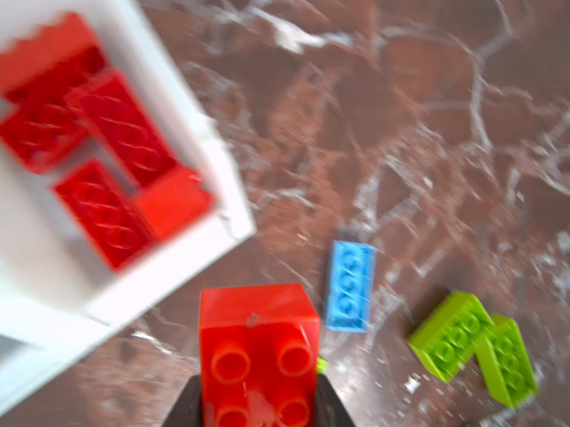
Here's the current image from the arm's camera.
- Actual length of the studs-up lime brick at (501, 352), please. Give it in meters.
- About 0.069 meters
- Report the longest visible dimension of the lime green lego at (444, 341). Give it in meters.
- About 0.070 meters
- how wide the studs-up lime brick at (501, 352) is in meters?
- About 0.040 meters
- Estimate the camera's range to the smaller-looking blue brick at (351, 266). Give it in meters.
- About 0.242 meters
